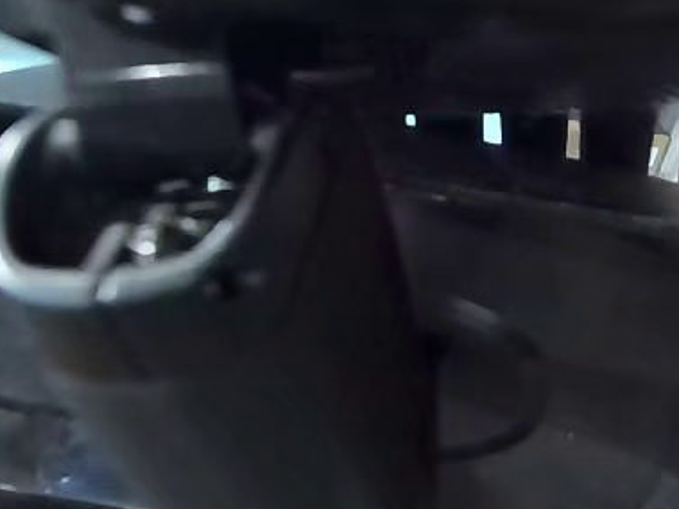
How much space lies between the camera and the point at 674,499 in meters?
0.09

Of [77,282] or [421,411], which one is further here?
[421,411]

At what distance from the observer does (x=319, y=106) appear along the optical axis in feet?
0.17

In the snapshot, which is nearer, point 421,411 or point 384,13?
point 384,13

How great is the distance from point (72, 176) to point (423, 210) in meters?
0.04

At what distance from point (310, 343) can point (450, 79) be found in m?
0.03

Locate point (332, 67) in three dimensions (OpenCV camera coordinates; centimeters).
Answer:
(-0.1, -1.8, 5.2)

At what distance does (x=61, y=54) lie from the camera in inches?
2.06

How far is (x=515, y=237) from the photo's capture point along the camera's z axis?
0.07 metres

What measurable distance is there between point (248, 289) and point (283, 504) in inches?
1.19

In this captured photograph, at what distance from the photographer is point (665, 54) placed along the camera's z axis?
46 mm

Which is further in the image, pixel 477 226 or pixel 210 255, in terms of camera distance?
pixel 477 226

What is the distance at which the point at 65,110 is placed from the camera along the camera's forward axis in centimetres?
5.2

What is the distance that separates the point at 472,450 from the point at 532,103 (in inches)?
2.28

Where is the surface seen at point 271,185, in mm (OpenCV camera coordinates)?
(-6, -6, 48)

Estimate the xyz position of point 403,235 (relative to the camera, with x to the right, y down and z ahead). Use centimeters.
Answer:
(0.9, -0.3, 7.6)

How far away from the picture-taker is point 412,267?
3.07 inches

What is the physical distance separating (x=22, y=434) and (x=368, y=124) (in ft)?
0.38

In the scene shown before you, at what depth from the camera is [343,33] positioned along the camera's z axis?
4.9 centimetres

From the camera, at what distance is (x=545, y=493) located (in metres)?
0.09

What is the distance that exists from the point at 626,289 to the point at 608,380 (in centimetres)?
1.6
